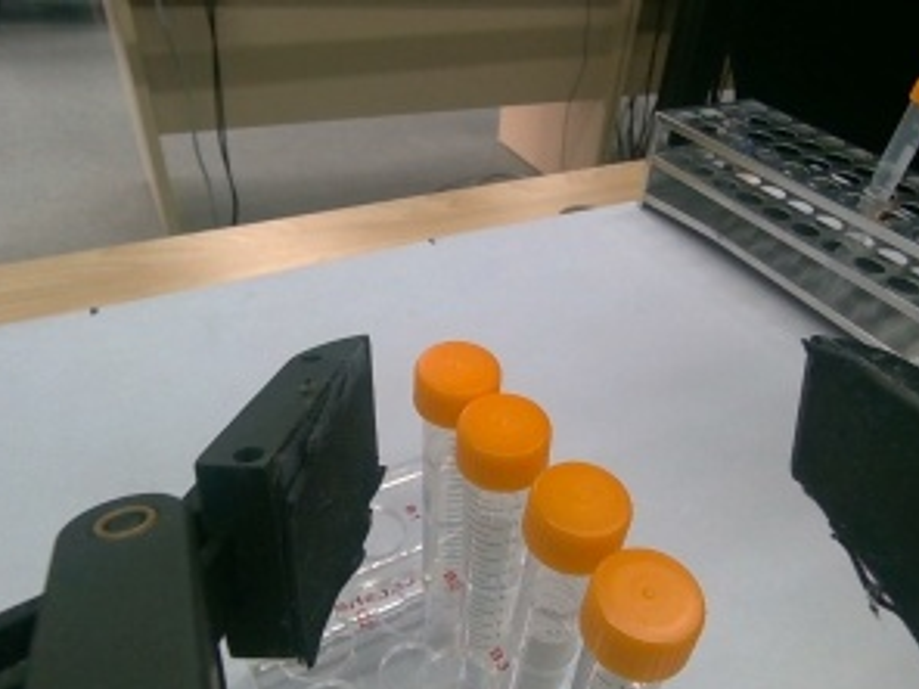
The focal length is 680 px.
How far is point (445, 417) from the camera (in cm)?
15.7
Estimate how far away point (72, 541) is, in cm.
6.5
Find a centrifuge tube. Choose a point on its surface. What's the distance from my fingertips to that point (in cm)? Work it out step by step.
Where the fingertips would meet: at (577, 384), depth ≈ 11.2 cm
Centrifuge tube: at (644, 603), depth ≈ 11.7 cm
Ahead = object depth - fingertip depth = 11.7 - 11.2 = 0.5 cm
Right of the fingertips ≈ 1.2 cm
Down from the fingertips ≈ 3.8 cm
Straight-line distance = √(ahead² + right² + down²) = √(0.5² + 1.2² + 3.8²) = 4.0 cm
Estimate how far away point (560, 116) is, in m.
2.060
